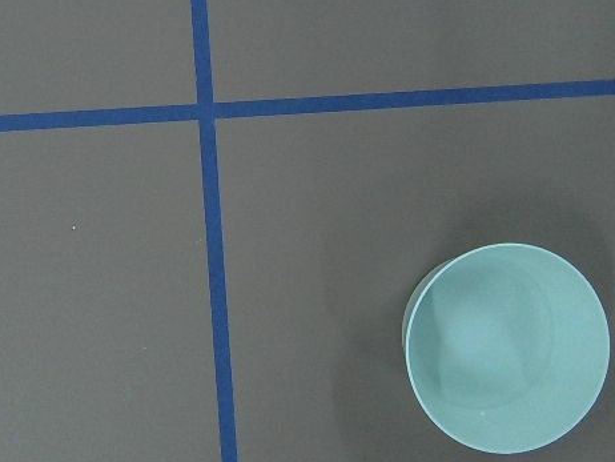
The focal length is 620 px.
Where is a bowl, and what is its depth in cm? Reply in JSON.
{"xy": [506, 340], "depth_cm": 39.7}
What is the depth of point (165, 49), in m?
0.39
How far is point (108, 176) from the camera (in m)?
0.39
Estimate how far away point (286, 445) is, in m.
0.39
